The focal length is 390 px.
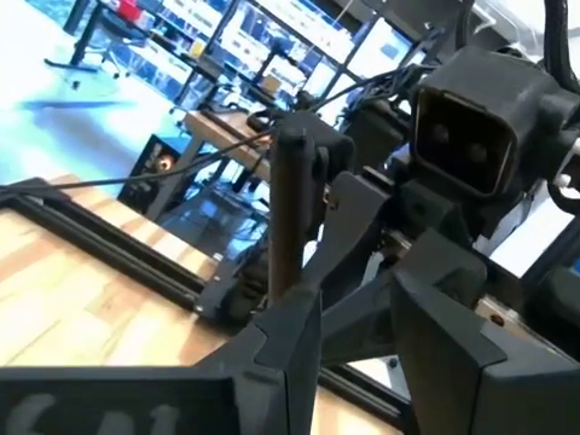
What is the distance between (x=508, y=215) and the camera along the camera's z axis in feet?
0.555

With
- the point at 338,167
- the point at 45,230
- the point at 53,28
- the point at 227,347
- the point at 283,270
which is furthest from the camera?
the point at 53,28

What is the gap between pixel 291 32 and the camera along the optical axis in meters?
3.558

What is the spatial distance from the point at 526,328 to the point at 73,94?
380.0 centimetres

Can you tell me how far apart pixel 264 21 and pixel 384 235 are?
3.801 m

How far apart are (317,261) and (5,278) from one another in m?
0.473

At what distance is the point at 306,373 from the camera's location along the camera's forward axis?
75 millimetres

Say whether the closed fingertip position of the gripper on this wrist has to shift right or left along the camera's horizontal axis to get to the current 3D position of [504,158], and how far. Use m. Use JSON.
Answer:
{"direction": "right", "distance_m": 0.064}

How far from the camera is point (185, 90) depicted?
377.2 centimetres

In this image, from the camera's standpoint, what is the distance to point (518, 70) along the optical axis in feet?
0.467

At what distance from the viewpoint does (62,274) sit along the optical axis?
0.535 meters

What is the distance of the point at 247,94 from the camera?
128.40 inches

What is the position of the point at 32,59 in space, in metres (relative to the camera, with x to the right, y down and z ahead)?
(-2.125, -1.304, 3.388)

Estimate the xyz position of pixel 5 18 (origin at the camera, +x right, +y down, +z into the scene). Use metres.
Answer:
(-2.606, -1.828, 3.793)

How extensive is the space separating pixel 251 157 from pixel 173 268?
3.813 feet

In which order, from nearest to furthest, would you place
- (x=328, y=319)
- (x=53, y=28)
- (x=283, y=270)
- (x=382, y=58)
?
1. (x=283, y=270)
2. (x=328, y=319)
3. (x=382, y=58)
4. (x=53, y=28)

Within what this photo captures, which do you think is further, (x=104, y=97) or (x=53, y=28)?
(x=53, y=28)

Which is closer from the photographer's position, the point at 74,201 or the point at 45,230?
the point at 45,230

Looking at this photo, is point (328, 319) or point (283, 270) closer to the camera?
point (283, 270)

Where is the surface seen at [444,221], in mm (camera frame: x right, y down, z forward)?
(67, 2, 167)

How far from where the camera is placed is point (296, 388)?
0.215 feet

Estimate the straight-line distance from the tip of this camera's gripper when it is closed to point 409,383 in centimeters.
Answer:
2.9

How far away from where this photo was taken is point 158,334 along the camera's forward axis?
0.543 metres

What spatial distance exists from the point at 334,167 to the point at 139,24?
390.2cm

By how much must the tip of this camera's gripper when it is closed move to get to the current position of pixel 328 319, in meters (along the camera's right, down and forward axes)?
(-0.004, 0.017, 0.032)

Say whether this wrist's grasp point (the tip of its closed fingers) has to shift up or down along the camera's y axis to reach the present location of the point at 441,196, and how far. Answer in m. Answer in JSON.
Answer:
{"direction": "up", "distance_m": 0.030}

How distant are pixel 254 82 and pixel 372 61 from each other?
1.200m
